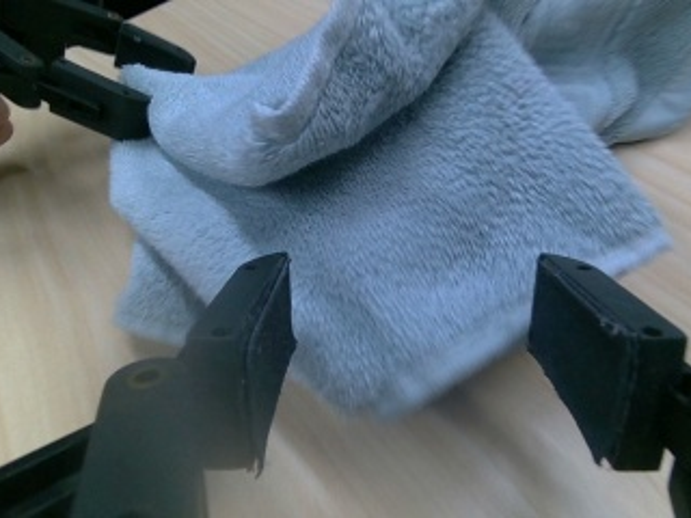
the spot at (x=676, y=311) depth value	5.8 inches
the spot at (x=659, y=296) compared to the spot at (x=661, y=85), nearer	the spot at (x=659, y=296)
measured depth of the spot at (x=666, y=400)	2.6 inches
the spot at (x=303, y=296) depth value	5.7 inches
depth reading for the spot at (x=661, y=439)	2.7 inches
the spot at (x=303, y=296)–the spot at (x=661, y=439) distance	3.9 inches
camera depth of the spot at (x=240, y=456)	2.8 inches
